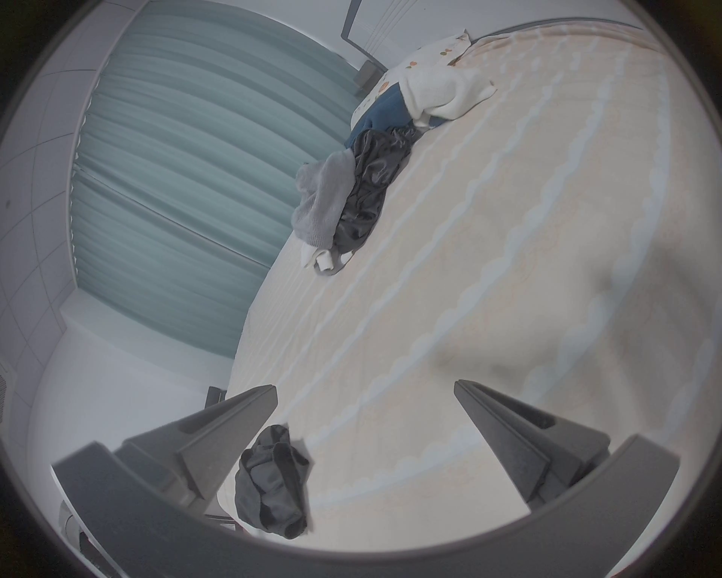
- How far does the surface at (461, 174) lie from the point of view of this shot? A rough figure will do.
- About 0.19 m from the camera.
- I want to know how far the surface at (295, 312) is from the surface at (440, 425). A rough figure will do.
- Around 0.41 m.
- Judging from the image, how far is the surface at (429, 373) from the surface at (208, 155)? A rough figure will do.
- I'd say 1.77 m.
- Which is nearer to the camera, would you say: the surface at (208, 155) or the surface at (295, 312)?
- The surface at (295, 312) is the nearer one.
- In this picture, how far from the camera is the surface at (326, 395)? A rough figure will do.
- Depth: 0.23 m.
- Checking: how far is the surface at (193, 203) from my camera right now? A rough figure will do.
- Somewhere near 1.17 m.
